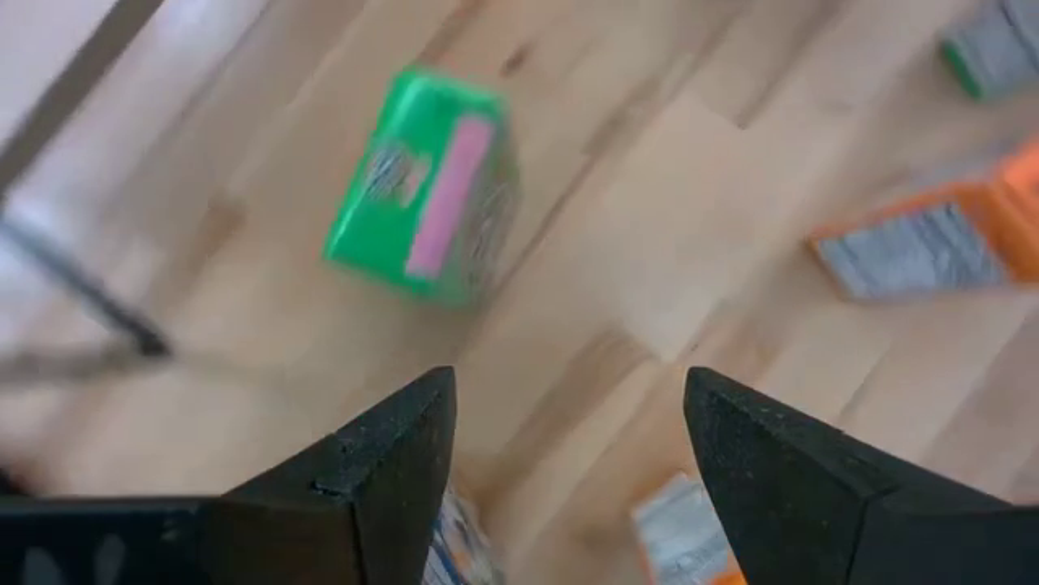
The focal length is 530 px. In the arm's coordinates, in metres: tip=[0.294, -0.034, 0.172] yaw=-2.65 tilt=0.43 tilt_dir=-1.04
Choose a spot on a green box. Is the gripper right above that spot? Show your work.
Green box: at (424, 220)
Spot straight below the gripper: (550, 360)
Error right in the image: about -0.044 m
Error up in the image: about 0.050 m
Image right, in the arm's axes = (cos(yaw), sin(yaw)) = (cos(-2.65), sin(-2.65)) = (-0.882, -0.472)
Image up, in the arm's axes = (-sin(yaw), cos(yaw)) = (0.472, -0.882)
Move = error right * image right + error up * image up = -0.044 * (-0.882, -0.472) + 0.050 * (0.472, -0.882) = (0.062, -0.023) m
Goal = tip + move = (0.294, -0.034) + (0.062, -0.023) = (0.356, -0.057) m
Distance to move = sqrt(0.062^2 + (-0.023)^2) = 0.066 m
Lined up (within 0.02 m)? 0.066 >= 0.02, so no
